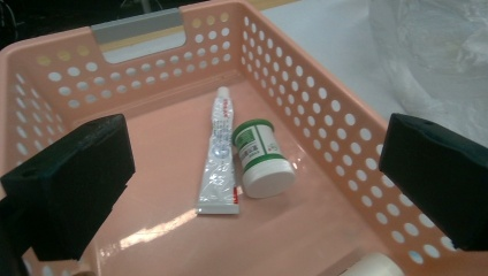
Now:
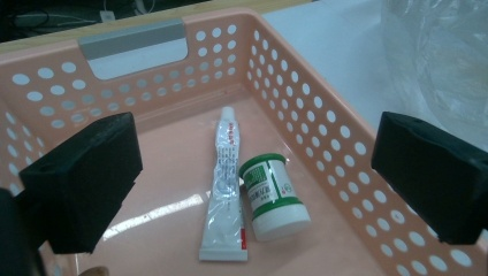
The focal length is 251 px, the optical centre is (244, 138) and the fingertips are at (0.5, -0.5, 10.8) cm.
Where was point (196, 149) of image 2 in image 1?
[195, 124]
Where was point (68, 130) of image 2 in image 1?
[83, 109]
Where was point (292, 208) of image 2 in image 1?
[277, 162]
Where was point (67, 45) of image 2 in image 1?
[81, 31]
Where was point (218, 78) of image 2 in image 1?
[214, 64]
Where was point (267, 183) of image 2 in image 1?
[255, 143]
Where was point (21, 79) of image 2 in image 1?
[43, 61]
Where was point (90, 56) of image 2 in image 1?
[101, 41]
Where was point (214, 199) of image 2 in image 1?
[209, 162]
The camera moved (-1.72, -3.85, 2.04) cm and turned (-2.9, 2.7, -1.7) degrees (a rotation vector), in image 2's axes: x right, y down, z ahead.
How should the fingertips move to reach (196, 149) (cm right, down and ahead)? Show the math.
Match in image 1: (195, 124)
Lens distortion: small
Corrected for the turn = (195, 124) rotated by (2.9, -2.7, 1.7) degrees = (183, 109)
Parallax in y = 109 - 149 = -40 px
Pixels from centre = 109 - 138 = -29 px
Depth = (focal length × move down - pixels from centre × move ahead) / parallax = (251 × (-3.85) - (-29) × 2.04) / (-40) = (-966.35 - (-59.16)) / (-40) = -907.19 / (-40) = 22.7 cm
Right of the camera = (x - centre x) × depth / focal length = (196 - 244) × 22.7 / 251 = -4.3 cm
Down from the camera = (y - centre y) × depth / focal length = (149 - 138) × 22.7 / 251 = 1.0 cm
Offset = (right, down, depth) - fingertips = (-4.3, 1.0, 22.7) - (0.5, -0.5, 10.8) = (-4.8, 1.5, 11.9) cm
Between the fingers? no
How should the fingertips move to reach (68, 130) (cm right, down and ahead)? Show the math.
Match in image 1: (83, 109)
Lens distortion: small
Corrected for the turn = (83, 109) rotated by (2.9, -2.7, 1.7) degrees = (66, 90)
Parallax in y = 90 - 130 = -40 px
Pixels from centre = 90 - 138 = -48 px
Depth = (focal length × move down - pixels from centre × move ahead) / parallax = (251 × (-3.85) - (-48) × 2.04) / (-40) = (-966.35 - (-97.92)) / (-40) = -868.43 / (-40) = 21.7 cm
Right of the camera ≈ -15.4 cm
Down from the camera ≈ -0.7 cm
Offset = (right, down, depth) - fingertips = (-15.4, -0.7, 21.7) - (0.5, -0.5, 10.8) = (-15.9, -0.2, 10.9) cm
Between the fingers? no
